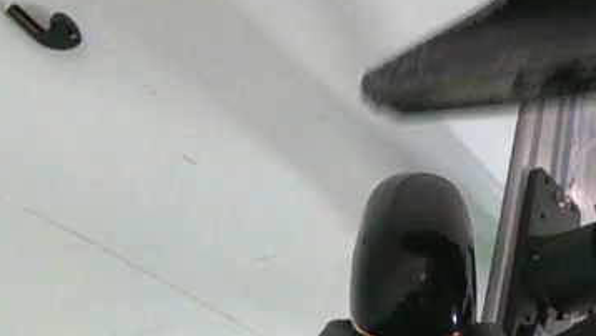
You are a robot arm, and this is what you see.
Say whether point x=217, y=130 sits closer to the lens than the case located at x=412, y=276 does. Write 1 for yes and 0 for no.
0

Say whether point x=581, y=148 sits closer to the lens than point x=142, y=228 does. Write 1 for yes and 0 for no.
0

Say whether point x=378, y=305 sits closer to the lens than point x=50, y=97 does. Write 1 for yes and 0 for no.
1

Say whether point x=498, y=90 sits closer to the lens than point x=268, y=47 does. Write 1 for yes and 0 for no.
1

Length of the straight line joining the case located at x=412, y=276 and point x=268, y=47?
Approx. 0.345 metres.

